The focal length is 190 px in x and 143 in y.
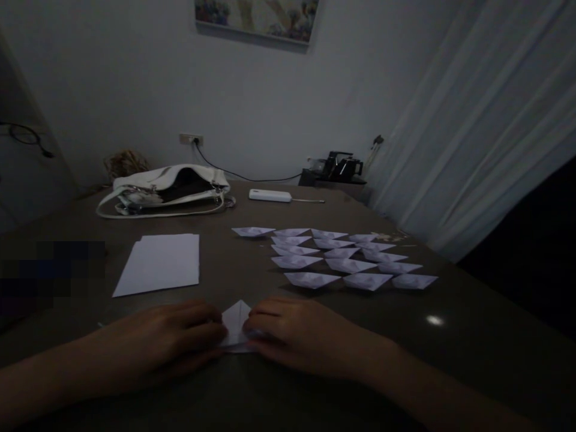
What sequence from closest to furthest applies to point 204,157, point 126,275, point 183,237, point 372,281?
point 126,275 → point 372,281 → point 183,237 → point 204,157

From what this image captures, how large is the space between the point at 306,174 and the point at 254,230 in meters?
1.21

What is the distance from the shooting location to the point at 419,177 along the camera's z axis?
4.194ft

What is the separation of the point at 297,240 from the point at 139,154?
50.16 inches

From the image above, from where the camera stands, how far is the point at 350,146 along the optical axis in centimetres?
150.5

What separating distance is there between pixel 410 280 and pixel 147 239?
0.49 m

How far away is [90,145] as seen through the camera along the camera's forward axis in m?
0.99

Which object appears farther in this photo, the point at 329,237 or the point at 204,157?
the point at 204,157

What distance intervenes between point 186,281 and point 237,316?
0.10m

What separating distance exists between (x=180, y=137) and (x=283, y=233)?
127.7 cm

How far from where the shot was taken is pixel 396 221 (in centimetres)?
140.0

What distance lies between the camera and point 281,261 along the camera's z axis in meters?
0.33

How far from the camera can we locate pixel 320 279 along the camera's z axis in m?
0.31

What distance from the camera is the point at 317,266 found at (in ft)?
1.17

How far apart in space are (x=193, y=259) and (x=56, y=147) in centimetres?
129.8

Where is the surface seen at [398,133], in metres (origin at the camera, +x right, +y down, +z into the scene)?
(0.763, -0.771, 1.445)

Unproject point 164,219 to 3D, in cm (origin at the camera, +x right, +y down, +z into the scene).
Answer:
(-33.0, 1.1, 47.7)

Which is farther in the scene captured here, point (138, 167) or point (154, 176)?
point (138, 167)

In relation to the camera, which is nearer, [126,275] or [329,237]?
[126,275]

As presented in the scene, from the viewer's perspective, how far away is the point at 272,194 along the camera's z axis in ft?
2.19

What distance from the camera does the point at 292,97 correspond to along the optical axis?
1.25 m

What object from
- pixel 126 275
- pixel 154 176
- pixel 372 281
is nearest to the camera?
pixel 126 275

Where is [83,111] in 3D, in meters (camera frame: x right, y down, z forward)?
(-1.083, -0.738, 0.910)
